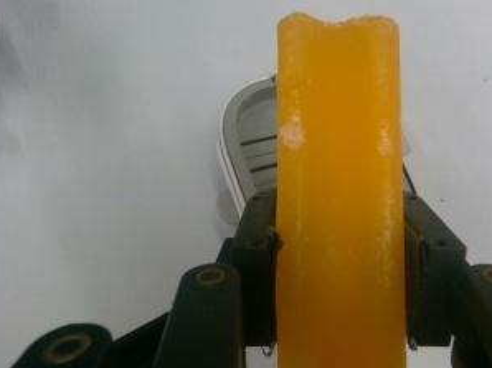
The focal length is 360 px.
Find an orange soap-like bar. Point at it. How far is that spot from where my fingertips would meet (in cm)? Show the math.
Where the fingertips would meet: pixel (329, 225), depth: about 11.2 cm
Orange soap-like bar: pixel (339, 217), depth: about 8.2 cm
Ahead = object depth - fingertip depth = 8.2 - 11.2 = -3.0 cm
Right of the fingertips: about 0.0 cm
Down from the fingertips: about -0.4 cm
Distance = sqrt(ahead^2 + right^2 + down^2) = sqrt((-3.0)^2 + 0.0^2 + (-0.4)^2) = 3.0 cm
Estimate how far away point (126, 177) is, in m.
0.230
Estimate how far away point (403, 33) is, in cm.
26.2
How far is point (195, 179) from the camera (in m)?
0.231
